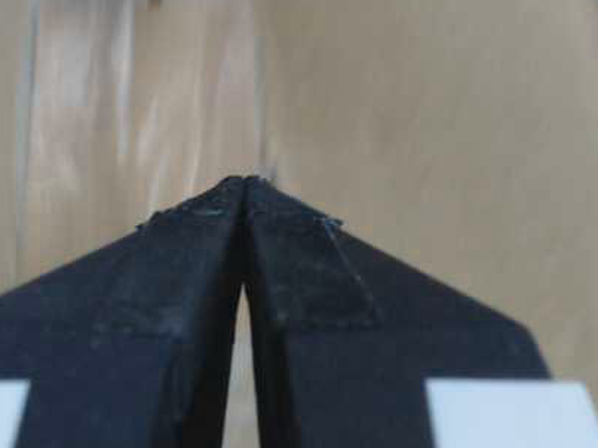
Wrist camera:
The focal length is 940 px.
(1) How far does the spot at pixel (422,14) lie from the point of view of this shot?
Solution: Its depth is about 23 centimeters.
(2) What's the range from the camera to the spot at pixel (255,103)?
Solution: Estimated at 22 centimeters.
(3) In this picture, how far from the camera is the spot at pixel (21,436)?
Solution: Its depth is about 6 centimeters.
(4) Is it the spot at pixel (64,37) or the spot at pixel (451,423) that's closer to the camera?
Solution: The spot at pixel (451,423) sits closer.
